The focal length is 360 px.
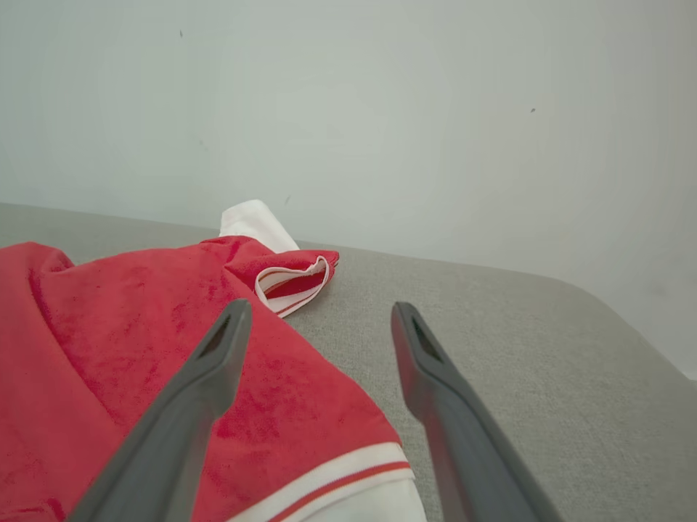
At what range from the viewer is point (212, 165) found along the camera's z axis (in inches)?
24.07

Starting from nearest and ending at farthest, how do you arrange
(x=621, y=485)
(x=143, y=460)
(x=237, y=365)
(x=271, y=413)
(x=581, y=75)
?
1. (x=143, y=460)
2. (x=237, y=365)
3. (x=271, y=413)
4. (x=621, y=485)
5. (x=581, y=75)

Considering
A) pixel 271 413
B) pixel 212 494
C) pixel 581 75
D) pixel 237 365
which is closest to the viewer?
pixel 237 365

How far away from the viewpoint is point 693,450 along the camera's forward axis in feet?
0.816

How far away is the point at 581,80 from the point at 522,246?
0.904 feet

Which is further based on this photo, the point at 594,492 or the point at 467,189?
the point at 467,189

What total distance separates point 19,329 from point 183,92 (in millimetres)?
496

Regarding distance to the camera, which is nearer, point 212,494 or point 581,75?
point 212,494

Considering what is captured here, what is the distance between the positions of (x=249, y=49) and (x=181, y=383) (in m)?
0.584

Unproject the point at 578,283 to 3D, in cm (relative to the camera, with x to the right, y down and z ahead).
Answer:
(43.3, 4.2, 70.0)

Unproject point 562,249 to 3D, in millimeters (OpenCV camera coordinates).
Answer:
(384, -20, 668)

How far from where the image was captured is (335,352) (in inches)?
10.33

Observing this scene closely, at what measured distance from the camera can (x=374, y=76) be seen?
543 mm

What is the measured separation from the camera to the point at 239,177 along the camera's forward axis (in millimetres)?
620

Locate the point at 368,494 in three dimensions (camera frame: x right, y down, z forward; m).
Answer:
(0.009, 0.106, 0.161)

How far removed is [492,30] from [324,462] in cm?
58.7

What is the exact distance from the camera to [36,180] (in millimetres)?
633

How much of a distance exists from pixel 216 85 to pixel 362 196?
0.298 metres

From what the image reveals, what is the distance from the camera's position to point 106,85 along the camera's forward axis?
0.553 meters

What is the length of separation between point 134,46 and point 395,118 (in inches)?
16.77

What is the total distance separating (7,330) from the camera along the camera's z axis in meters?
0.184

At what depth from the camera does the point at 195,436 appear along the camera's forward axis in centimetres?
6.9

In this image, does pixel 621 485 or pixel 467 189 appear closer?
pixel 621 485
